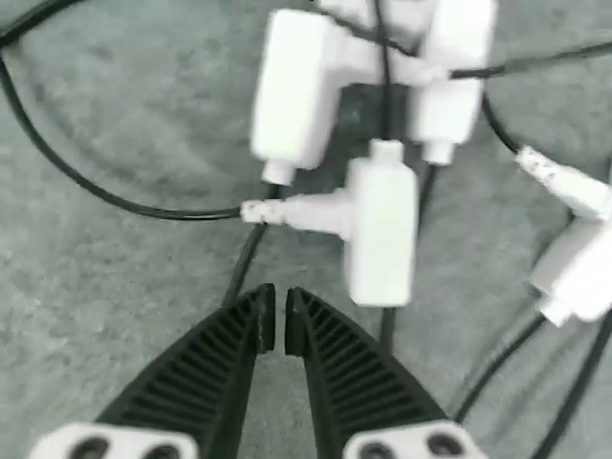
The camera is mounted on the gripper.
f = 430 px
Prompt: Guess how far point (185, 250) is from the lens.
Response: 0.169 m

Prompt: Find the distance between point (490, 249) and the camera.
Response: 0.181 m

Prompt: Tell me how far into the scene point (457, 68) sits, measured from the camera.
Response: 0.144 m

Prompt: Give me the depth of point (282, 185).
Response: 0.171 m

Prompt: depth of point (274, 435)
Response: 0.177 m

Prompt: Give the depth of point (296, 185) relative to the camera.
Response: 0.171 m

